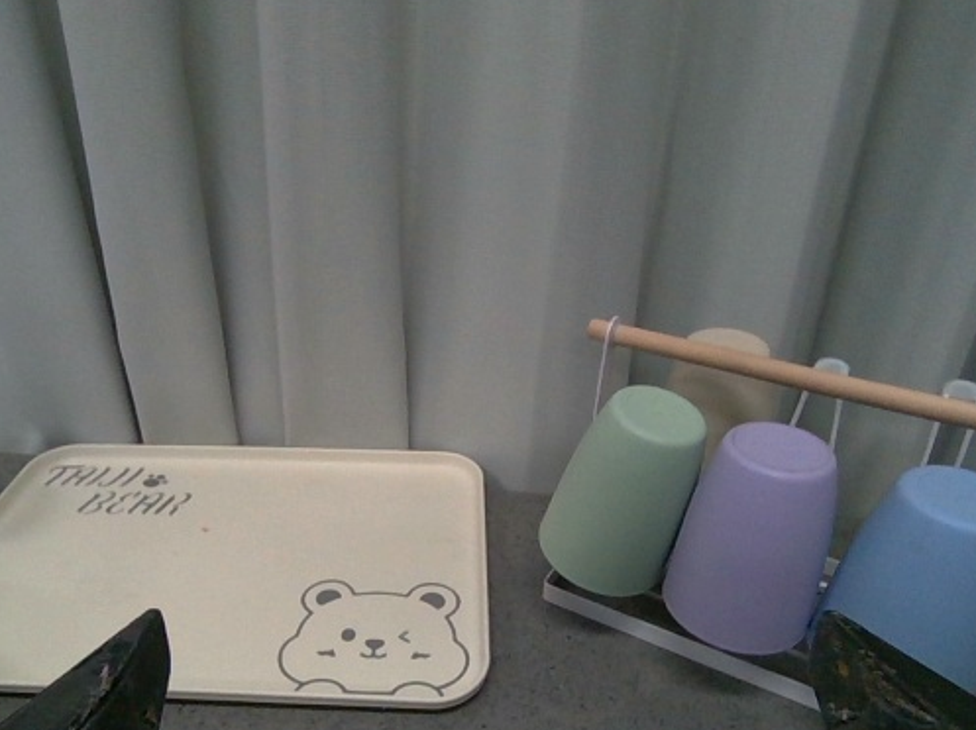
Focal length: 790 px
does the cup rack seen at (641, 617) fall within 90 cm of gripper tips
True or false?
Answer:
true
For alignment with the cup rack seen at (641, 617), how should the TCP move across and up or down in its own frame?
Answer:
13.5 cm right, 26.2 cm down
